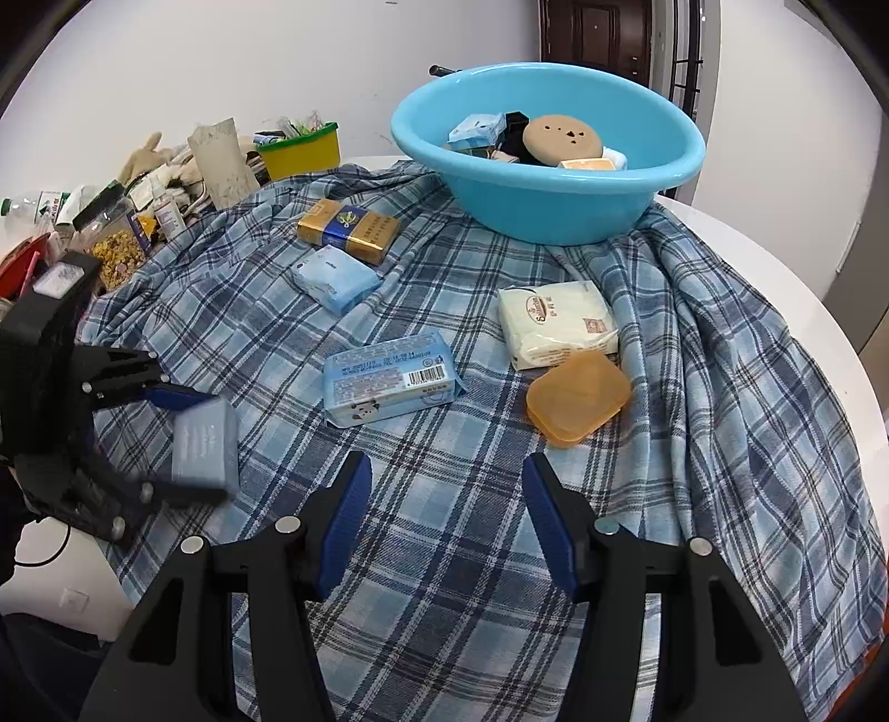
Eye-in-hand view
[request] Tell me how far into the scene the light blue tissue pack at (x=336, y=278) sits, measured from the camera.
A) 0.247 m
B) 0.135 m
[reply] A) 0.247 m
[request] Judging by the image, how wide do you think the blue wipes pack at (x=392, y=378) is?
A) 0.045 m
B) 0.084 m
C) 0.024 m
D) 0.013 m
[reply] A) 0.045 m
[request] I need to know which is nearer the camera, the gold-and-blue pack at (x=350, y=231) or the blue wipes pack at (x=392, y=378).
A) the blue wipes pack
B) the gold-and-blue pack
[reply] A) the blue wipes pack
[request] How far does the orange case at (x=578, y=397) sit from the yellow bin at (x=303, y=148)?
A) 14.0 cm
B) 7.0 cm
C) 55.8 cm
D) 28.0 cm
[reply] C) 55.8 cm
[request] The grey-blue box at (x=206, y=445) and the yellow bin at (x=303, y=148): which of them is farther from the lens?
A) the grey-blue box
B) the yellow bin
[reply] B) the yellow bin
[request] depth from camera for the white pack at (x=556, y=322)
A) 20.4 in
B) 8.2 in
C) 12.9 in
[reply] B) 8.2 in
